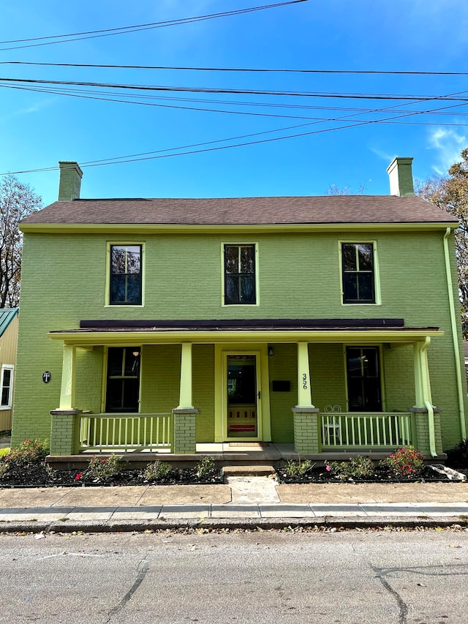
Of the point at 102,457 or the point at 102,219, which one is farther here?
the point at 102,219

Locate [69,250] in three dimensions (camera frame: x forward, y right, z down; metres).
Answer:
(11.15, -4.22, -1.57)

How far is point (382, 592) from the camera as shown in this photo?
3.95 m

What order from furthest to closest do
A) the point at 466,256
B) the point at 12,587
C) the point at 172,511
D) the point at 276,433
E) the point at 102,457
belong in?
the point at 466,256, the point at 276,433, the point at 102,457, the point at 172,511, the point at 12,587

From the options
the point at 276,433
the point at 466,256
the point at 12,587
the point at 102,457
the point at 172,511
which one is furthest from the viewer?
the point at 466,256

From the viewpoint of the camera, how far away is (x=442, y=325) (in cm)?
1093

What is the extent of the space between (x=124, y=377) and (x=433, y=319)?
7.86 metres

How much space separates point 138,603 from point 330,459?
5.85 meters

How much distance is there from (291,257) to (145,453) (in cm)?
590

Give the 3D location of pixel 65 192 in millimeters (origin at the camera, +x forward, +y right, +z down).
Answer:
(12969, -5021, -3551)

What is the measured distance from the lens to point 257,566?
15.1 feet

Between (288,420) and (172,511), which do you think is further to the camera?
(288,420)

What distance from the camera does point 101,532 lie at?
581 centimetres

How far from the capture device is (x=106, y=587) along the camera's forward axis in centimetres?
410

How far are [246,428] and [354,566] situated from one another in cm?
626

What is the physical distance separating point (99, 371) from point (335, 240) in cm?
685

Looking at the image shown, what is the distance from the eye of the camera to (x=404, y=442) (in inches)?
376

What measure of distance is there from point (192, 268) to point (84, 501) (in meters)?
6.06

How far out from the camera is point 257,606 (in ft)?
12.3

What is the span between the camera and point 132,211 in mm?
12117

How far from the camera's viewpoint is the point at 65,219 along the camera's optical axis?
11.3 metres

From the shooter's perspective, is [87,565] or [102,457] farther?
[102,457]

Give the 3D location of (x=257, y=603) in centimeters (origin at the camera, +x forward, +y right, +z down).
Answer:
(378, 20, 253)
